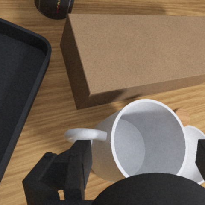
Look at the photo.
How far in front of the tool tip does the mug sit along the tool axis, ignoring sideways offset?
A) 84mm
B) 141mm
B)

Measured only along the gripper's pointing direction, how far away from the fingertips is the box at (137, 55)?
A) 101mm
B) 143mm
B)

The box: how far above or below the gripper axis, as the wrist camera sees it?
A) 46mm down
B) 46mm up
B)

